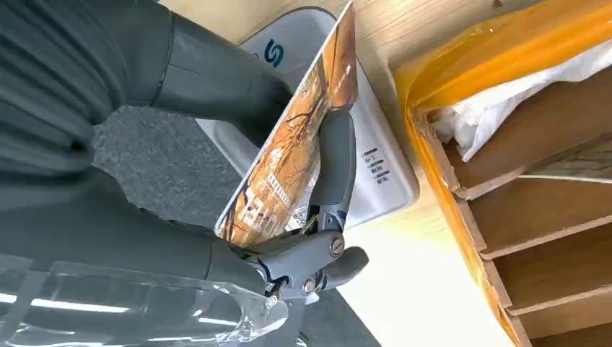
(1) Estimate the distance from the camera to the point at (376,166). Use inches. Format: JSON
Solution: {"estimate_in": 6.7}
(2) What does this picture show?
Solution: It shows a dark robotic hand gripping an orange printed card beside an open cardboard box with compartments.
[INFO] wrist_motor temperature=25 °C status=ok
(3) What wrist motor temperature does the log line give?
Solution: The log line gives a wrist motor temperature of 25 °C.
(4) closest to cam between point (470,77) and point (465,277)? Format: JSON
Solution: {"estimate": "point (470,77)"}
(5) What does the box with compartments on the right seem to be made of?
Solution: It seems to be made of cardboard.
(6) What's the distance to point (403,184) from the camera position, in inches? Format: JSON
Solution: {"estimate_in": 7.0}
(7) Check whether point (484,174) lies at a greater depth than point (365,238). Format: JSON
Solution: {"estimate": false}
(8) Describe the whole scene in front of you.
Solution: A dark robotic hand is holding a thin card or booklet with an orange autumn-like picture on it, above a pale grey plastic surface with rounded corners. To the right is an open cardboard box with divided compartments, edged with orange tape and with some white plastic inside. A light wooden surface lies beneath, and dark grey carpet-like flooring shows on the left.
